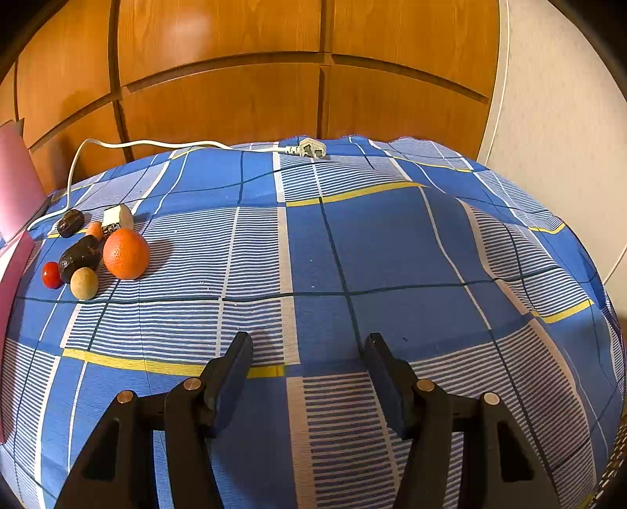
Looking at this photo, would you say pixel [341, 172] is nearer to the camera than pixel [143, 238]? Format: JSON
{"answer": false}

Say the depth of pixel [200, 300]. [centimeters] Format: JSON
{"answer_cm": 14.0}

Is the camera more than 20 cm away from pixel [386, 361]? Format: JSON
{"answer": false}

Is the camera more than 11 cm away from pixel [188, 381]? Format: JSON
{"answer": false}

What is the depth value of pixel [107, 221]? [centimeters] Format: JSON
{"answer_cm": 16.5}

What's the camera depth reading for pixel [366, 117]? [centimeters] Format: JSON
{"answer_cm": 36.9}

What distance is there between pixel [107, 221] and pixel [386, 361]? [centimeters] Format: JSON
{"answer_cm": 25.1}

